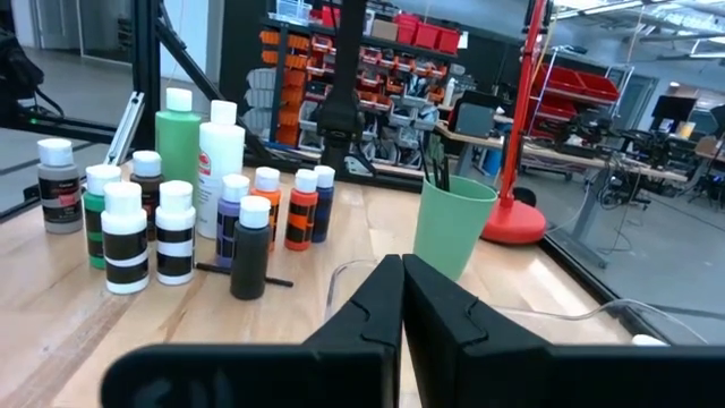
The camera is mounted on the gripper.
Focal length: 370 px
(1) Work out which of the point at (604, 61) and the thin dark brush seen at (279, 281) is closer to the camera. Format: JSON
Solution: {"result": "thin dark brush seen at (279, 281)"}
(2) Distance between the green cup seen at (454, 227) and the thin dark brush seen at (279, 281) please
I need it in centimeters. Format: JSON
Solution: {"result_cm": 20}
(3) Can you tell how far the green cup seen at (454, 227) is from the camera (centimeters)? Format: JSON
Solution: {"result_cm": 41}
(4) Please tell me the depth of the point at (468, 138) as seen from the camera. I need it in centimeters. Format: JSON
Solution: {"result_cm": 217}
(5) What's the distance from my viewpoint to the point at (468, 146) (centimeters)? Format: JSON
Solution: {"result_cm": 237}
